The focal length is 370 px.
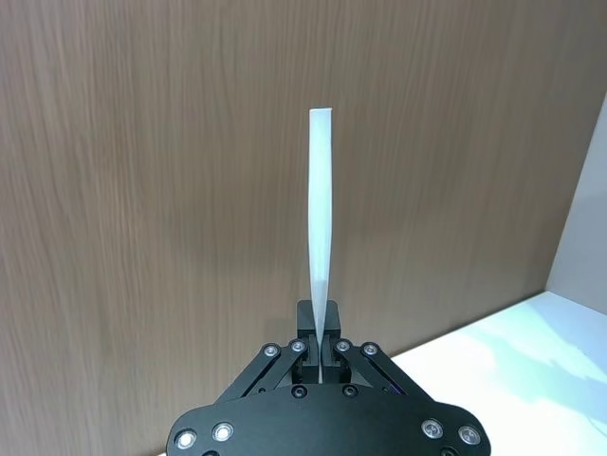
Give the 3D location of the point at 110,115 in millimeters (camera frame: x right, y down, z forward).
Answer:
(-123, -73, 237)

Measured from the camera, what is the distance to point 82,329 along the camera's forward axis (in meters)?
0.27

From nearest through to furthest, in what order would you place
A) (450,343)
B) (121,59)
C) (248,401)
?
(248,401), (121,59), (450,343)

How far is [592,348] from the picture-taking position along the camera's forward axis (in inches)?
22.19

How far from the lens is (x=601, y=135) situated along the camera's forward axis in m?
0.61

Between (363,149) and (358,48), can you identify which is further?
(363,149)

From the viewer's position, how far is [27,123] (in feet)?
0.71

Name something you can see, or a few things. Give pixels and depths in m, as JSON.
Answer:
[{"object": "straw", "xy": [320, 229], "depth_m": 0.152}]

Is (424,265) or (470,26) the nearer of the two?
(470,26)

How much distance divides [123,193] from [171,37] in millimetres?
108

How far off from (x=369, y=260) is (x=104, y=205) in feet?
0.90

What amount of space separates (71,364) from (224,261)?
0.14 metres

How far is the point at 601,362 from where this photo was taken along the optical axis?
53.3 cm

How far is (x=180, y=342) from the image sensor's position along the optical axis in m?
0.32

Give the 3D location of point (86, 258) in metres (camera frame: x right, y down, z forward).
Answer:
(-0.150, 0.020, 0.257)

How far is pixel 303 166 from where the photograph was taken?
0.33 m

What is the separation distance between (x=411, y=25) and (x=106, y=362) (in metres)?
0.39

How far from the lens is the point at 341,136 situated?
0.34 meters
